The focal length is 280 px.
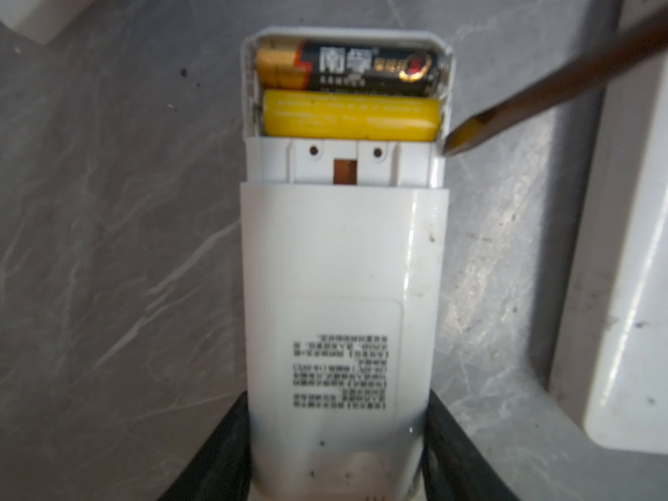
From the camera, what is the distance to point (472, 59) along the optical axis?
73 mm

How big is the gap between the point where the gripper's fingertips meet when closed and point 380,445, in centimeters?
2.1

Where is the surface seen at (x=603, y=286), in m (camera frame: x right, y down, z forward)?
(0.067, 0.008, 0.069)

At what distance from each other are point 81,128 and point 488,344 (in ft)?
0.478

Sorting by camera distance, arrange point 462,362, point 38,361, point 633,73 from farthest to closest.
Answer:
point 38,361
point 462,362
point 633,73

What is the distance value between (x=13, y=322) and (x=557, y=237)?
0.193 m

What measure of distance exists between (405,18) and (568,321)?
0.296 feet

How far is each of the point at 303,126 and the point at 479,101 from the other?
4.8cm

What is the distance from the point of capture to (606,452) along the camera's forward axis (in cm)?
9.3

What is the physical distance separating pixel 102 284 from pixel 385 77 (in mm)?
114

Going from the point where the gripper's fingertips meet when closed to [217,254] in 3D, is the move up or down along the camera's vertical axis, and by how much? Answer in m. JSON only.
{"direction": "up", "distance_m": 0.048}

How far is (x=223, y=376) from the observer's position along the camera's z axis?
10.4 cm

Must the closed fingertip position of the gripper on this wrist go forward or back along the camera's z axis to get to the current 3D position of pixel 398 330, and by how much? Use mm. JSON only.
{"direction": "back", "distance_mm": 22}

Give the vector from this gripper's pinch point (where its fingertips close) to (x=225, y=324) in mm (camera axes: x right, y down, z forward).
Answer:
(-39, -25, 5)

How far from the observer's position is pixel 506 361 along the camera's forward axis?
0.089 meters

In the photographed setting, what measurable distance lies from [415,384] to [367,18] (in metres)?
0.094

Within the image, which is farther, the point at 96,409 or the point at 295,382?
the point at 96,409

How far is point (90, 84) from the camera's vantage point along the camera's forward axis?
88 mm

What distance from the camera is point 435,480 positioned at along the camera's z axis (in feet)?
0.261

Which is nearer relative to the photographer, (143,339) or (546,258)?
(546,258)

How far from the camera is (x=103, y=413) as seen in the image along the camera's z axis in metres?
0.115

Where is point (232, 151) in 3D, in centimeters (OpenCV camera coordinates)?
(-3.1, -2.9, 8.7)

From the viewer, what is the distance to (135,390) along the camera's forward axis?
0.110 metres

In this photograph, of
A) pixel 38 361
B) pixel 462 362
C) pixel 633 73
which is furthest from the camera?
pixel 38 361

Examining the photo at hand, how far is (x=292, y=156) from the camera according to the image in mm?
69

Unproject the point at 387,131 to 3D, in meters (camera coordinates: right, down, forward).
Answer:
(0.013, -0.028, 0.069)
